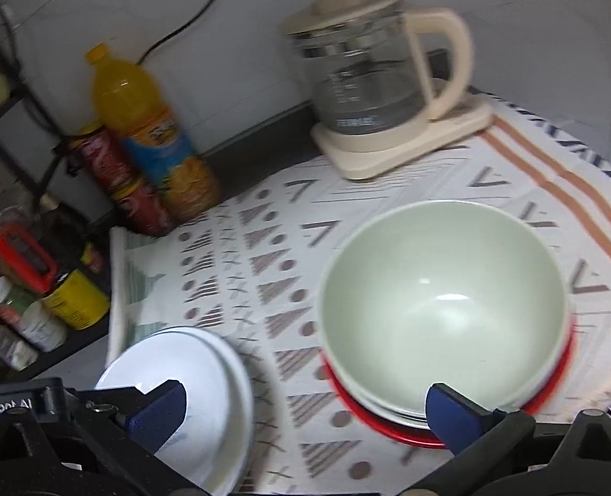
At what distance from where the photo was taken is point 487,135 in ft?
1.531

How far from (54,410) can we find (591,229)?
44.8 centimetres

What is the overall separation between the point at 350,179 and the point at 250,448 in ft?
1.119

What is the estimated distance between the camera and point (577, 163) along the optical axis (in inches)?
14.92

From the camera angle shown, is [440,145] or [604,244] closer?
[604,244]

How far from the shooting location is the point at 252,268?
0.449 m

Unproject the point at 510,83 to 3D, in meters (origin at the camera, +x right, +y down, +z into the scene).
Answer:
(0.413, -0.347, 0.676)

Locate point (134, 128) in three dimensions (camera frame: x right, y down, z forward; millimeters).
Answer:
(-216, -158, 455)

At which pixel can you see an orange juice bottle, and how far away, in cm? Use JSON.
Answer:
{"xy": [151, 139], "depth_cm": 46.8}

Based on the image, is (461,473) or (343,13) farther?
(343,13)

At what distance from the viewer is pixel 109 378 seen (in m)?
0.371

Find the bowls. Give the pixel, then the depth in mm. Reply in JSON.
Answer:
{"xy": [441, 302], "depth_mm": 288}

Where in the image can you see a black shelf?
(1,122)

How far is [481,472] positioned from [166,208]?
1.859 ft

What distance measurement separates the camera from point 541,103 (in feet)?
2.383

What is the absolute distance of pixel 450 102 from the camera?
1.470 ft

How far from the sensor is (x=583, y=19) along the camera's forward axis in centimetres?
60.5

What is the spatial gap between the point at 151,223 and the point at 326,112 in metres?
0.304

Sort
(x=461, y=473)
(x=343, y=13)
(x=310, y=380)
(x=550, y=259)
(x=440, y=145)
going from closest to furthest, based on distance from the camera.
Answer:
(x=461, y=473), (x=550, y=259), (x=310, y=380), (x=343, y=13), (x=440, y=145)

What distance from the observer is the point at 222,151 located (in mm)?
596

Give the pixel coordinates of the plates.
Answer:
[193, 392]
